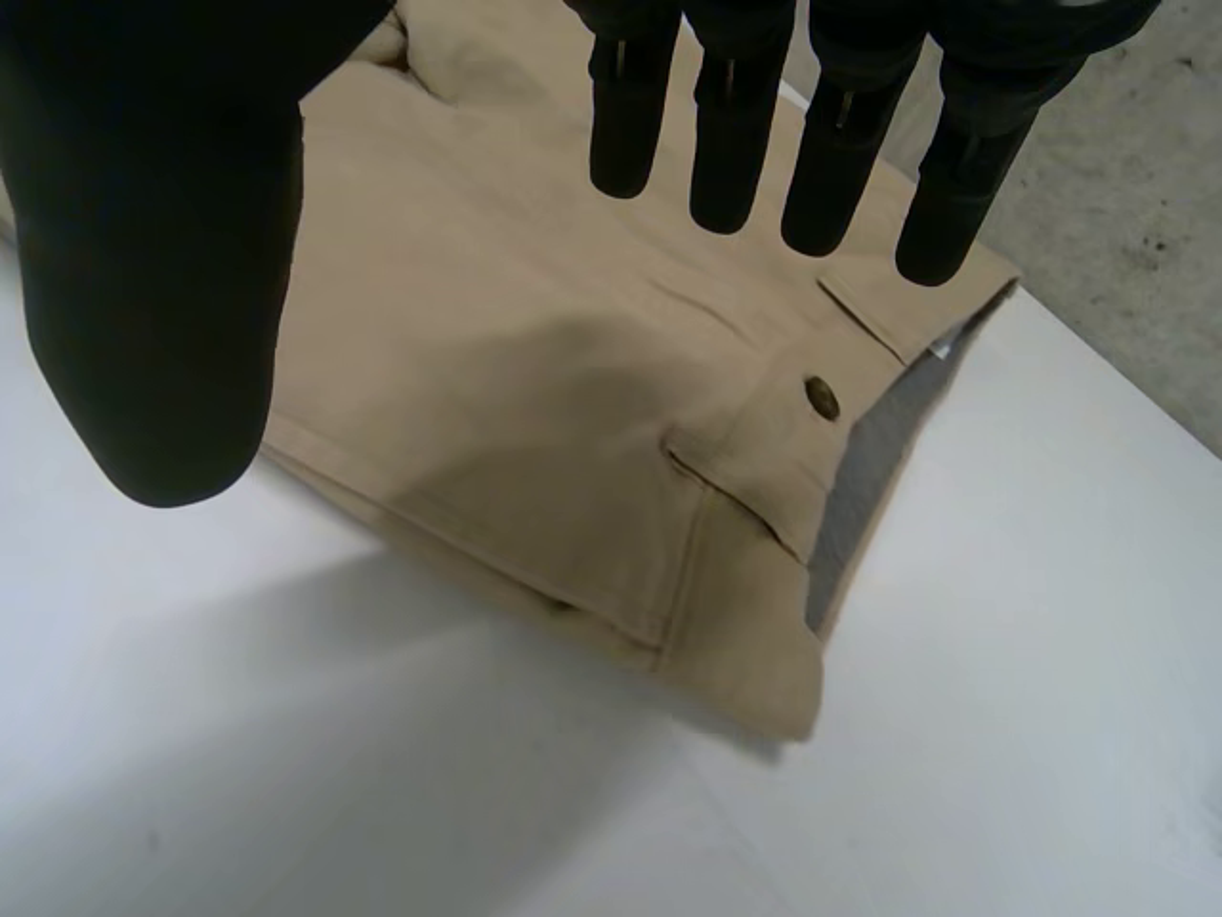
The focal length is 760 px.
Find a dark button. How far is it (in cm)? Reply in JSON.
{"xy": [821, 400], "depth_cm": 27.8}
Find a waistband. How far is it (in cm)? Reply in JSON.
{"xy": [537, 383], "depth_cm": 21.3}
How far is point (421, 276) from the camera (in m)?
0.22
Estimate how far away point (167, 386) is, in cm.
7.3
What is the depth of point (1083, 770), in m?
0.24
